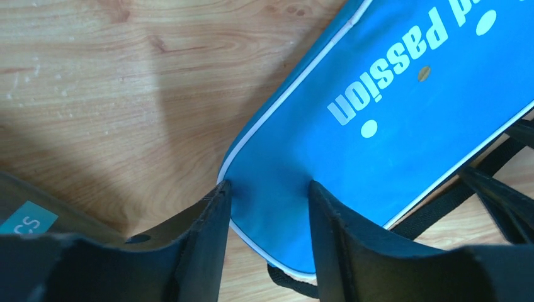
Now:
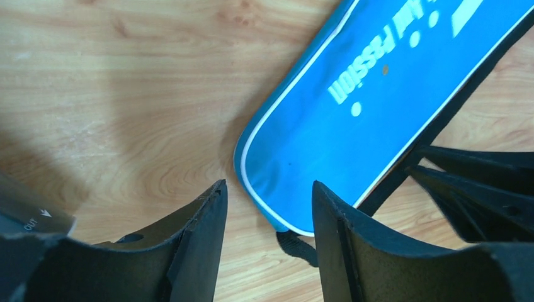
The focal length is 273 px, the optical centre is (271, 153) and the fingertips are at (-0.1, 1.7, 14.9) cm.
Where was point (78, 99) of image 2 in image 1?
[126, 124]
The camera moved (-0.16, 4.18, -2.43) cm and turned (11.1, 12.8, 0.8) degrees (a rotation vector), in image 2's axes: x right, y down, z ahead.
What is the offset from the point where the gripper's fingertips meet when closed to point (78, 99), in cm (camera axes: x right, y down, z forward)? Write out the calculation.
In image 1: (126, 124)
Lens distortion: small
Without the rotation = (126, 124) rotated by (-11.1, -12.8, -0.8) degrees = (36, 180)
Shift in y = 180 - 99 = 81 px
Pixels from centre = 180 - 153 = 27 px
Depth = (focal length · move down - pixels from centre · move ahead) / shift = (273 · 4.18 - 27 · (-2.43)) / 81 = (1141.14 - (-65.61)) / 81 = 1206.75 / 81 = 14.9 cm
Right of the camera ≈ -10.7 cm
Down from the camera ≈ -3.0 cm
From the fingertips = (right, down, depth) - fingertips = (-10.7, -3.0, 14.9) - (-0.1, 1.7, 14.9) = (-10.6, -4.7, 0.0) cm
Between the fingers? no
